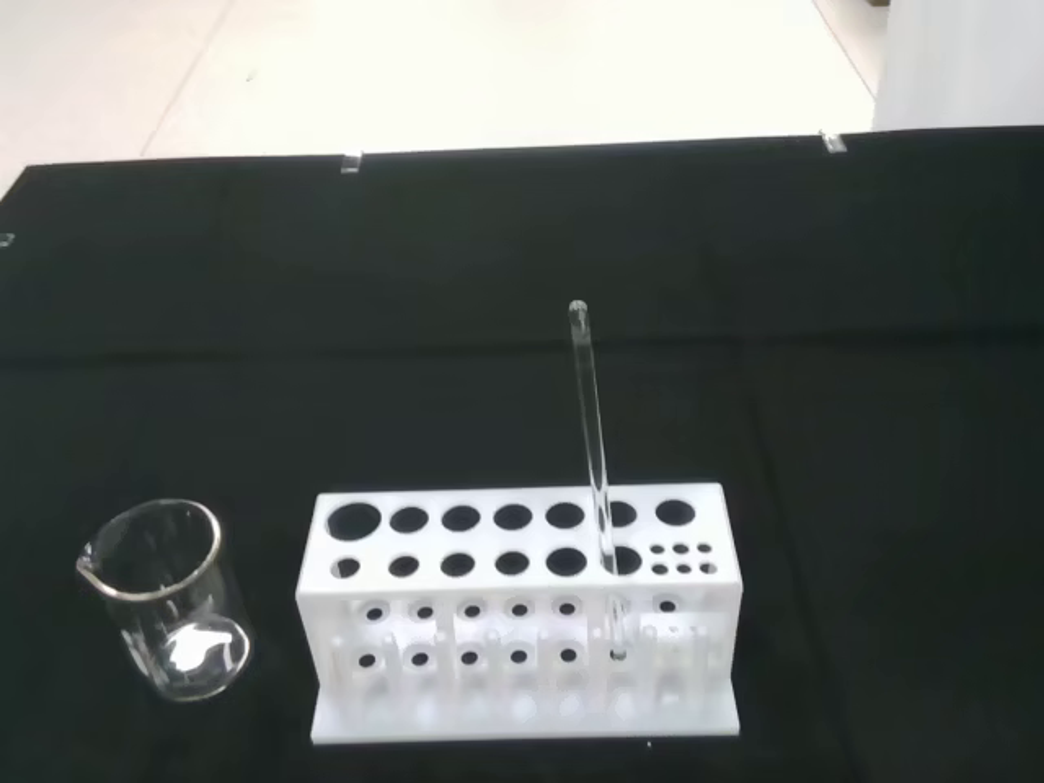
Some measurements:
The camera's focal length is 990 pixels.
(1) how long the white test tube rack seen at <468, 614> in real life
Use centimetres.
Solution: close to 22.6 centimetres
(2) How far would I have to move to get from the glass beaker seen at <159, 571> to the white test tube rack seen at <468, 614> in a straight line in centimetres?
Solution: About 17.7 centimetres apart.
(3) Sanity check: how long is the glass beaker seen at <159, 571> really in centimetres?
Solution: around 11.5 centimetres
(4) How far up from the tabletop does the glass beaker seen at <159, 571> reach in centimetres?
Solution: I'd say 9.7 centimetres.
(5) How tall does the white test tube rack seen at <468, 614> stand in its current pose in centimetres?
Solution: It's 9.0 centimetres tall.
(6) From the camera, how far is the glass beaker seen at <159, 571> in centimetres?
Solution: Approximately 56.0 centimetres.
